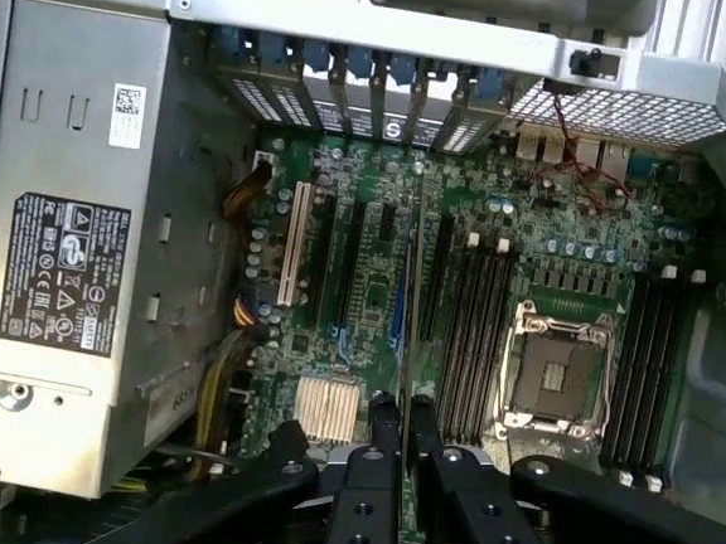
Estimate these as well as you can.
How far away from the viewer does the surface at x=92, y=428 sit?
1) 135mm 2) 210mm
2

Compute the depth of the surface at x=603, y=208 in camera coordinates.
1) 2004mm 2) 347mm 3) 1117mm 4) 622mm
2

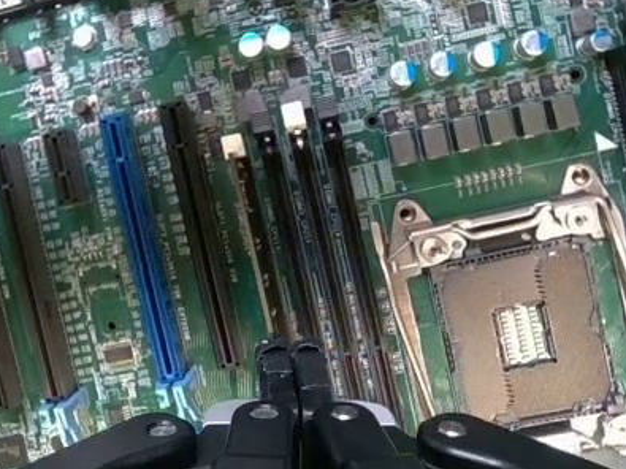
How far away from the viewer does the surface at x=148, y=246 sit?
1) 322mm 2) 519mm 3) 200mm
3

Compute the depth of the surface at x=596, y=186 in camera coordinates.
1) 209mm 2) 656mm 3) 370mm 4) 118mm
1

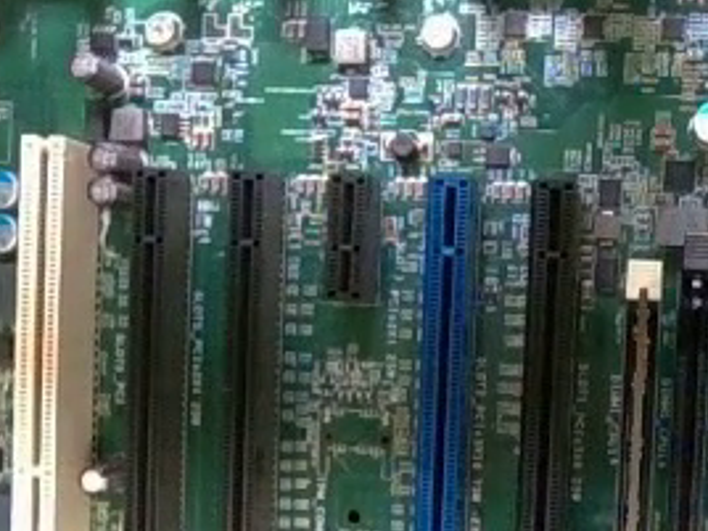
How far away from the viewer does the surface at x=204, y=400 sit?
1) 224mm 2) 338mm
1

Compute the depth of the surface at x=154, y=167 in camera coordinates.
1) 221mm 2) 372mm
1

